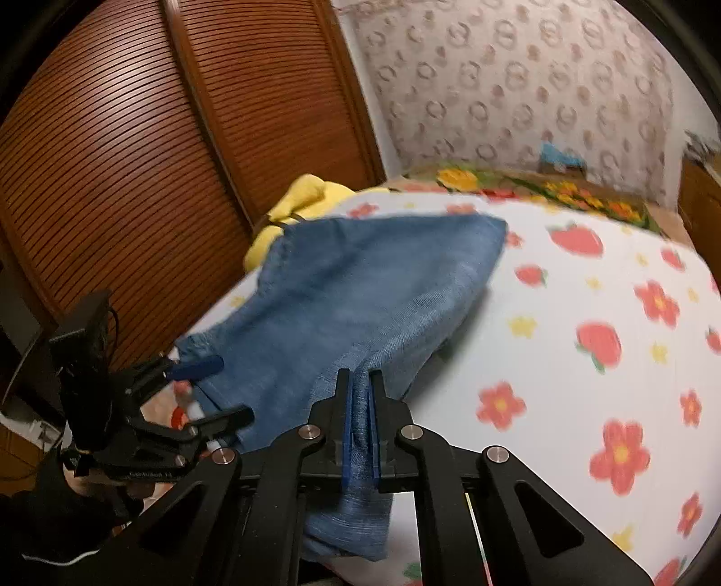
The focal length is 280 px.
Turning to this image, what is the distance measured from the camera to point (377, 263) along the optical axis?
285 mm

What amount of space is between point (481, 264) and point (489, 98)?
190.0cm

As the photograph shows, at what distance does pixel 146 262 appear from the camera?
0.647 m

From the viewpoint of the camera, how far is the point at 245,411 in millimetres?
206

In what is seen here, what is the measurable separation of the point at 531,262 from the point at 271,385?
32.0 centimetres

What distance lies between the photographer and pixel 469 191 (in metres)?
1.054

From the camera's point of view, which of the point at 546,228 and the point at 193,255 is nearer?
the point at 546,228

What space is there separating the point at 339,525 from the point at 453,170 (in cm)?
146.9

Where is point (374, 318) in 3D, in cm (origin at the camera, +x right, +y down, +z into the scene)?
(1.4, 0.9, 24.1)

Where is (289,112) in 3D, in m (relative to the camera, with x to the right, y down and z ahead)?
(-0.250, -0.724, 0.842)

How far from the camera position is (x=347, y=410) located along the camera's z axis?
0.093 metres

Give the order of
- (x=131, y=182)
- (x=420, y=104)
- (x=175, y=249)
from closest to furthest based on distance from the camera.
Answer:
(x=131, y=182)
(x=175, y=249)
(x=420, y=104)

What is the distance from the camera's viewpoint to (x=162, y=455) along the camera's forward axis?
0.144 metres

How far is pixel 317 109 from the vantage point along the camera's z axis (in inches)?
36.55

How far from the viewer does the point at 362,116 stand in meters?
1.130

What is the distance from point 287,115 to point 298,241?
81.4cm

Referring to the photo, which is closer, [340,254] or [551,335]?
[551,335]

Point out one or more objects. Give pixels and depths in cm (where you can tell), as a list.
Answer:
- brown slatted wardrobe doors [135,158]
- sheet [586,316]: 21.9 cm
- pants [352,307]: 26.3 cm
